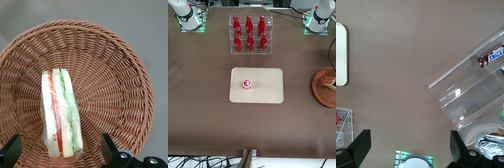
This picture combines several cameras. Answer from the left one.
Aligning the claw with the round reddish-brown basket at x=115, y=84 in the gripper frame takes 4.0 in right and 1.5 in up.
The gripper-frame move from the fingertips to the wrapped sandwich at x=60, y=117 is 0.1 in left, 0.2 in up and 1.0 in forward.
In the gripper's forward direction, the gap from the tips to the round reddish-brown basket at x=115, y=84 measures 4.5 in.
